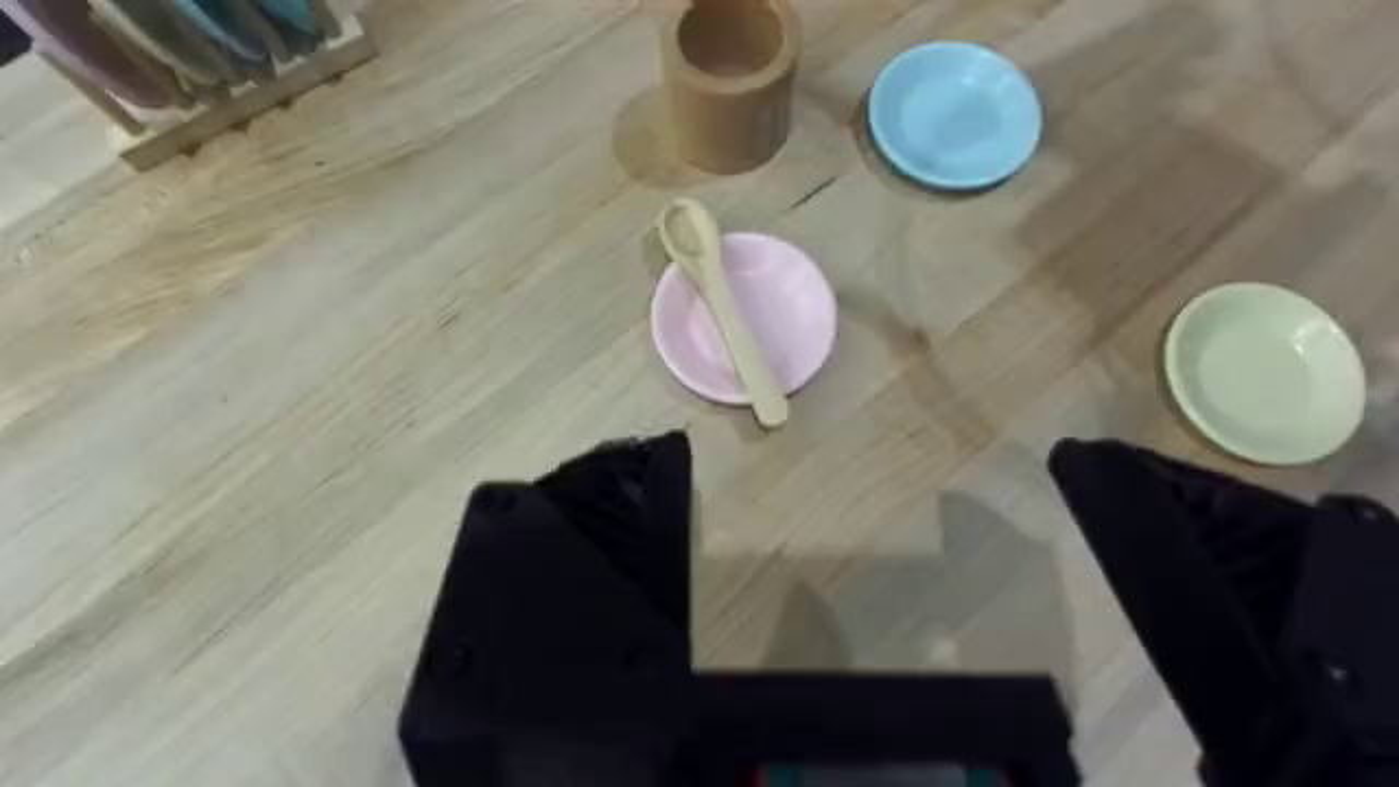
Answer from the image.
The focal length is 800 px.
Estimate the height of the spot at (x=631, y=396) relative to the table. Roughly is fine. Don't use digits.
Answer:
Zero inches.
